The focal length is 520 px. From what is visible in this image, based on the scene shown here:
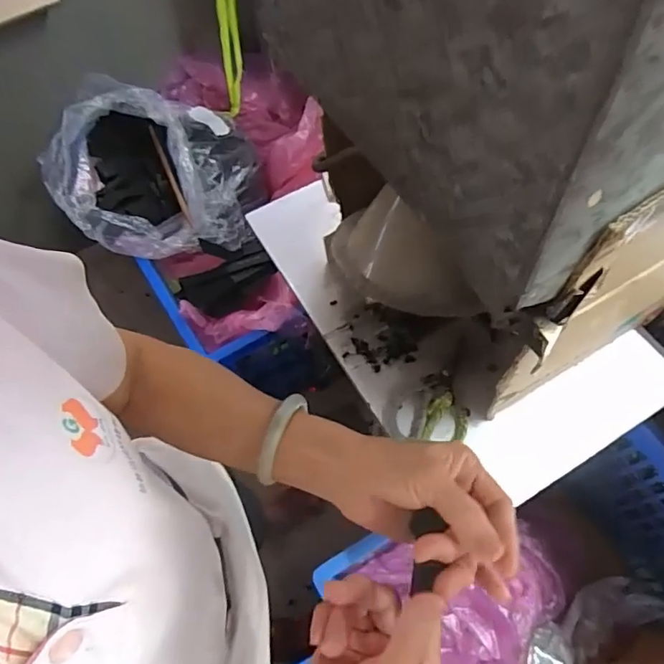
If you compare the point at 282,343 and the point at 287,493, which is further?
the point at 287,493

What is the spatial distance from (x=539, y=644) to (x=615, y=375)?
72.1 cm

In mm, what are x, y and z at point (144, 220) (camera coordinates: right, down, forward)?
(-401, -238, 1114)

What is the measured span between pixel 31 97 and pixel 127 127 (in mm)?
210

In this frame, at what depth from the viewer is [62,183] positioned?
3.627ft

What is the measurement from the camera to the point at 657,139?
0.287 m

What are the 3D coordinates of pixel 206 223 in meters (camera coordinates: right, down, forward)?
(-0.282, -0.244, 1.168)

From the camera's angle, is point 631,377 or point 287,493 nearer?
point 631,377

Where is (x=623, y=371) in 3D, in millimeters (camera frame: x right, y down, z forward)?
(408, 56, 730)

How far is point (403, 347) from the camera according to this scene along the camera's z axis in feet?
2.516

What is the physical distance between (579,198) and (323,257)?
55.8cm

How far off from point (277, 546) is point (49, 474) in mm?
1096

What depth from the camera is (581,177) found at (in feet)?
0.911

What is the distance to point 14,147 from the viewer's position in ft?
3.940

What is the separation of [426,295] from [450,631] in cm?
71.0

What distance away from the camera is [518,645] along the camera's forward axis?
0.918m

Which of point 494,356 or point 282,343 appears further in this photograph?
point 282,343

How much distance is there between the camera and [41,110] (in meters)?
1.178

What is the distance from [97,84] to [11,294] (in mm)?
1085

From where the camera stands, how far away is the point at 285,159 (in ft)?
3.905

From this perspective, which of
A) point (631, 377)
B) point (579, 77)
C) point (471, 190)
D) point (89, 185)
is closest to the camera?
point (579, 77)

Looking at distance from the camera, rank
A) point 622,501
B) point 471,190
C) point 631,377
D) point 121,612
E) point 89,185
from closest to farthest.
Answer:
point 121,612, point 471,190, point 631,377, point 622,501, point 89,185

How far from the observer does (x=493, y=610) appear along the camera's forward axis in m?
0.946
